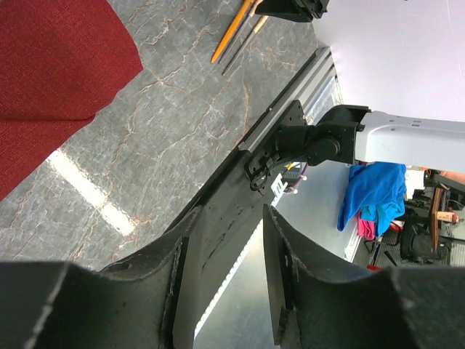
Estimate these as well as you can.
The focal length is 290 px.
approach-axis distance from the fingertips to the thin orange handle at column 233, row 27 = 33.8 cm
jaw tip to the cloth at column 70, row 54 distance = 18.6 cm
